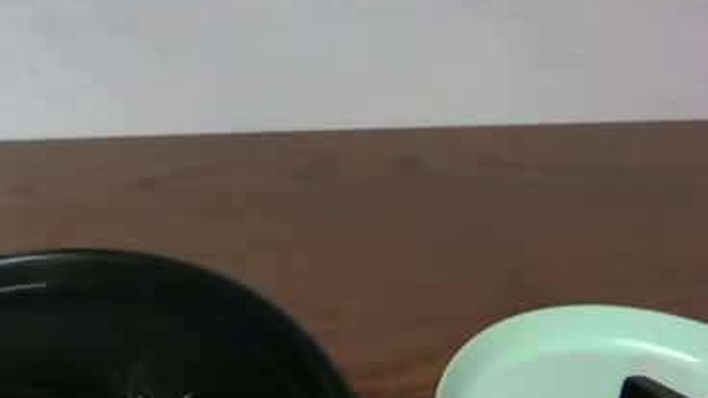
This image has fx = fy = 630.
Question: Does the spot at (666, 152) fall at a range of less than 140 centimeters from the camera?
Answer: Yes

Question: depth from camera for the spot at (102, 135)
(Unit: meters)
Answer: About 0.596 meters

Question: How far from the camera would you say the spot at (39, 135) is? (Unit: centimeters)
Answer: About 58.8 centimeters

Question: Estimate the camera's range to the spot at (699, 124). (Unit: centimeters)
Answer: About 66.0 centimeters

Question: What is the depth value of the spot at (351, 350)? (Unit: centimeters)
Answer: About 35.3 centimeters

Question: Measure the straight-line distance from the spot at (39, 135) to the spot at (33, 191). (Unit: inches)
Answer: About 4.4 inches

